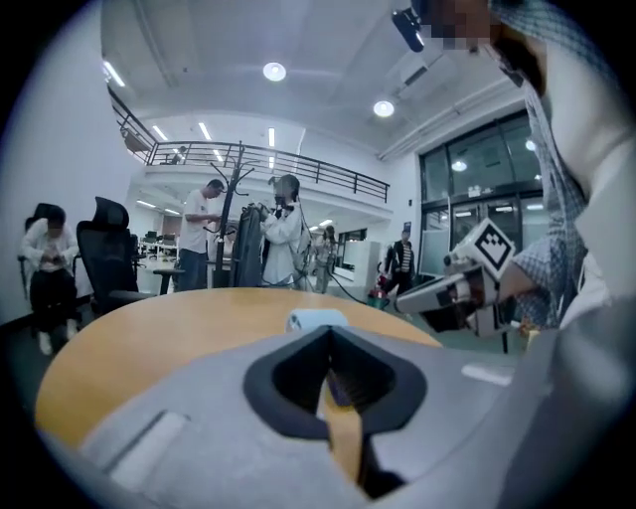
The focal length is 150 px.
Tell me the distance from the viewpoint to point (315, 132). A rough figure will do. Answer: 395 centimeters
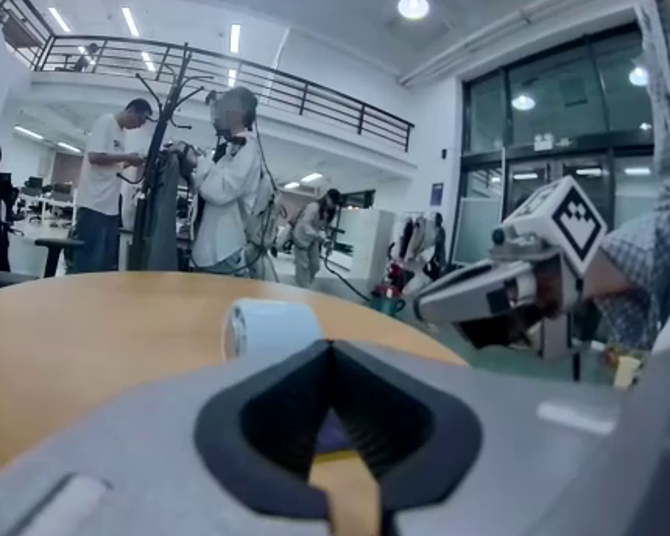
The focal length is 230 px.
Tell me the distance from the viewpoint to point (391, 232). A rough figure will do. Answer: 510 centimeters
